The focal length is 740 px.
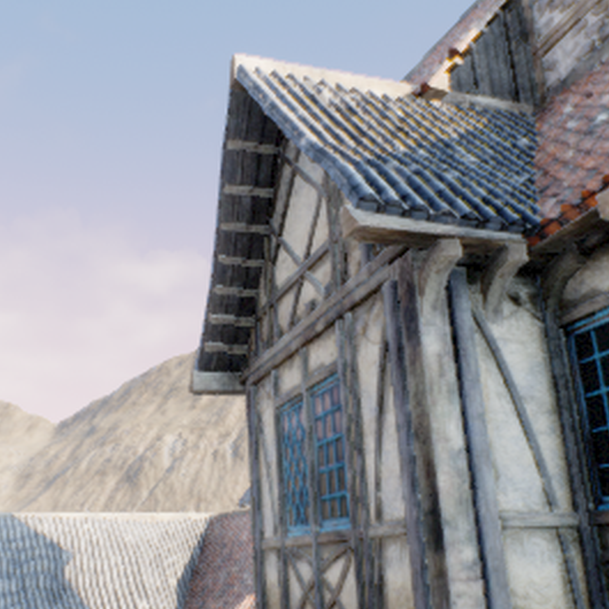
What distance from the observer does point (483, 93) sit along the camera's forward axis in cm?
942

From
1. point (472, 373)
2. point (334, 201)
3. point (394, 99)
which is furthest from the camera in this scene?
point (394, 99)

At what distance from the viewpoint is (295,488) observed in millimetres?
7294

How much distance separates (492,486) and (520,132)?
15.2 ft

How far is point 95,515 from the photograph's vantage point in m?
20.5

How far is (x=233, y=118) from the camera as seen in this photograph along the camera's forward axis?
8.18 m

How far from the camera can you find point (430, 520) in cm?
500

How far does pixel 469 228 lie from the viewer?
17.5 ft

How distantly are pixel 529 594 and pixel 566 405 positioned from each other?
1378mm

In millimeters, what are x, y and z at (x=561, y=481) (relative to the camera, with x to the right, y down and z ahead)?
(1797, 1263, 5299)

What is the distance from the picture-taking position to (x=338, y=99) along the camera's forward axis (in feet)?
25.4

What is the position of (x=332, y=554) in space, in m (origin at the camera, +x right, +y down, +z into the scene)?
(0.22, 2.19, 6.34)

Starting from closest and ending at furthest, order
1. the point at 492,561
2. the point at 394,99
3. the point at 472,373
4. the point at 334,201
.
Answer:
1. the point at 492,561
2. the point at 472,373
3. the point at 334,201
4. the point at 394,99

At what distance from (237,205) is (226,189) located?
236 mm

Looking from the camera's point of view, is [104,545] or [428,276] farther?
[104,545]

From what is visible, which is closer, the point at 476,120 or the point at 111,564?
the point at 476,120

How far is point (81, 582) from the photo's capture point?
60.6 feet

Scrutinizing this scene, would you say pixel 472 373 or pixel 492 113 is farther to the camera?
pixel 492 113

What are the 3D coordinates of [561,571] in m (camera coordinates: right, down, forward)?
(1.73, 1.82, 5.05)

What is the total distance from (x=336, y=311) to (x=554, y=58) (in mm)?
4760

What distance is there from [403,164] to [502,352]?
1.70 metres

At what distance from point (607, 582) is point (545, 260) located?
2.36 meters

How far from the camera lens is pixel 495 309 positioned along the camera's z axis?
5.57 m
